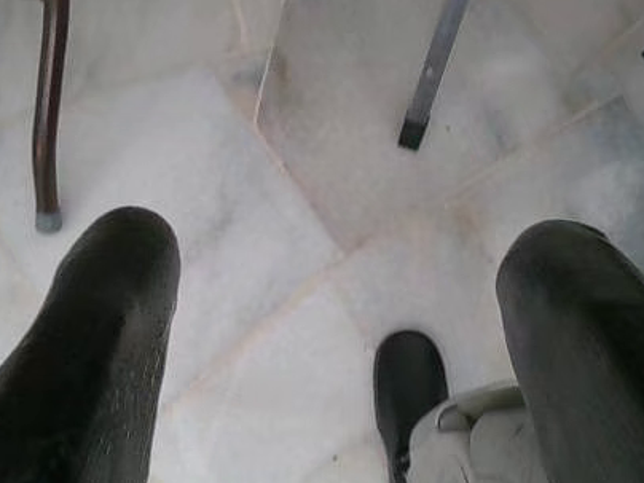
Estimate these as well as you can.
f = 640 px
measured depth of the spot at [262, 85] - 63.9 centimeters
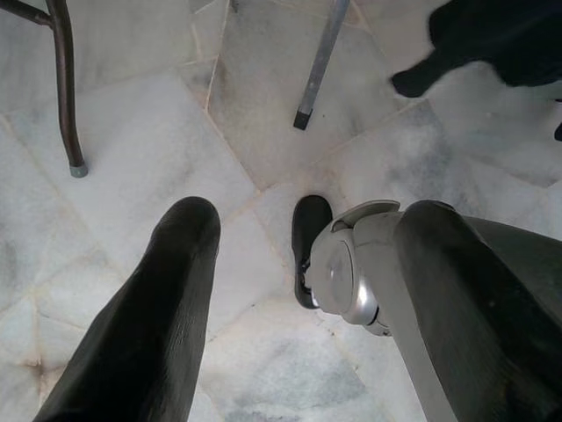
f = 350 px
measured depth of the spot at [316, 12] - 56.3 centimeters
